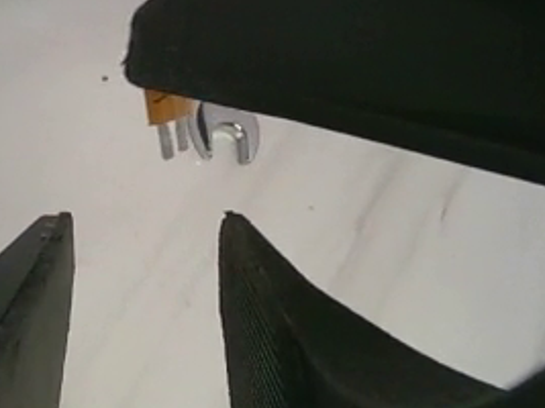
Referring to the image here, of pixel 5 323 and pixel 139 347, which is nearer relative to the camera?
pixel 5 323

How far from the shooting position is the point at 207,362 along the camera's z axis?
11.24 inches

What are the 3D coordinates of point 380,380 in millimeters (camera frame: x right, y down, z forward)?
(10, 16, 77)

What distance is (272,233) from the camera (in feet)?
1.056

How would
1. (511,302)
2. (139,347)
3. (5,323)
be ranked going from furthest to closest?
(511,302)
(139,347)
(5,323)

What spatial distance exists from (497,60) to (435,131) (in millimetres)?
13

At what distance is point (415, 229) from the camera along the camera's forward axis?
377 mm

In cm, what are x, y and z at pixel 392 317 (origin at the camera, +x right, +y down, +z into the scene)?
(4.9, 4.7, 35.2)

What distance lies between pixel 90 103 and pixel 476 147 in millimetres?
196

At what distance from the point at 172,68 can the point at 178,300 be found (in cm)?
16.7

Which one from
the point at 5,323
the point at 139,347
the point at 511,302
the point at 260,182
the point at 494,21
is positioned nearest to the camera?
the point at 5,323

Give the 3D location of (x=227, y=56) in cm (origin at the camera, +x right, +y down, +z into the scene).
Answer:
(-0.7, -2.3, 12.6)

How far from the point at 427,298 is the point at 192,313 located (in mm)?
125

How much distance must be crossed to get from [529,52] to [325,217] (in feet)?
0.761

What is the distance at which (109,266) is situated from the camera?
270 millimetres

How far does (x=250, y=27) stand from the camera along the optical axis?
124 millimetres

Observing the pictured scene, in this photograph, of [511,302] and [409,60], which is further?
[511,302]

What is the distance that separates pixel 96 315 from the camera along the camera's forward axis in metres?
0.262

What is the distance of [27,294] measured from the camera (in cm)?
10.0

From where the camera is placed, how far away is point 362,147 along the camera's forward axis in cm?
37.1

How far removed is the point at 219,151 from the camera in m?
0.316

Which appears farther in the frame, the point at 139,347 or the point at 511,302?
the point at 511,302

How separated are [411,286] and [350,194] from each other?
1.90 inches
